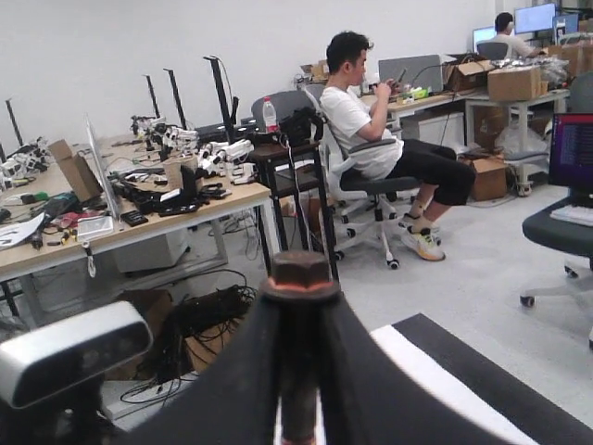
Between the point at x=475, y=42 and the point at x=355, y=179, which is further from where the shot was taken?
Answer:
the point at x=475, y=42
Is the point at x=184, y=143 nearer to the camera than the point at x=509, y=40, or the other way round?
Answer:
the point at x=184, y=143
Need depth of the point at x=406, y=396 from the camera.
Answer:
around 0.07 metres
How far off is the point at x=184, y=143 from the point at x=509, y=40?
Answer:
around 3.55 metres
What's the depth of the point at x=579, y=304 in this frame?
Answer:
around 1.96 metres
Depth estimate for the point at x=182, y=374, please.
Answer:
around 1.83 metres
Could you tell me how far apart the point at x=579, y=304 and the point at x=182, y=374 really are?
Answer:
around 1.68 metres
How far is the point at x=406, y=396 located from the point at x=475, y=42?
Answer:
around 5.83 metres
